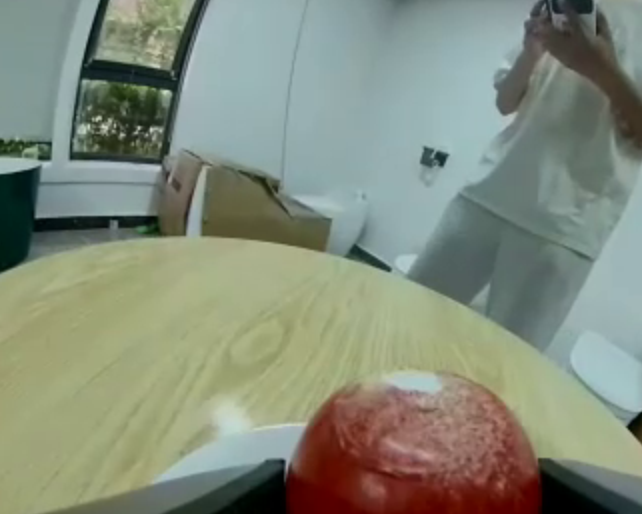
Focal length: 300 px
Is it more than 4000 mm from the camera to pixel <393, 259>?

no

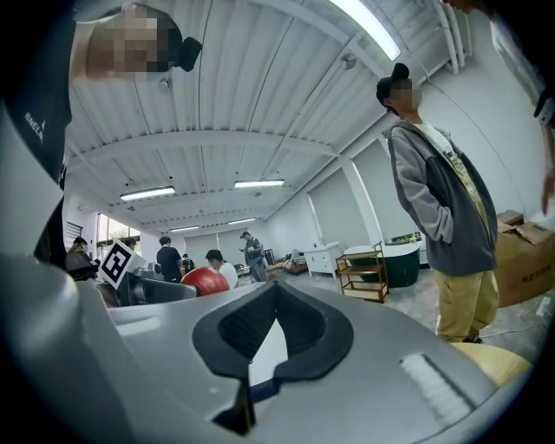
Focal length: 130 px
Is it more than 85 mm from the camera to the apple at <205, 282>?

yes

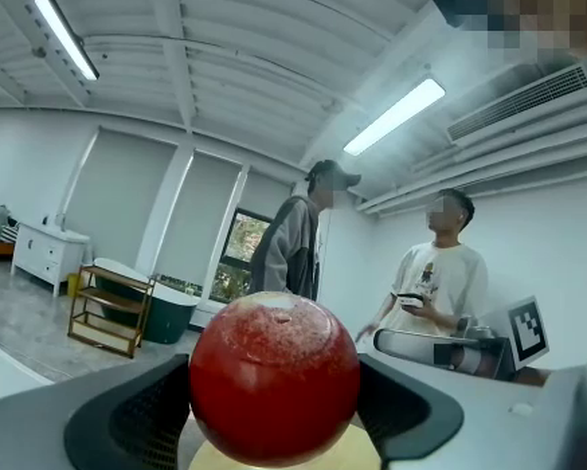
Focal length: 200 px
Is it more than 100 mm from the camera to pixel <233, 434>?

no

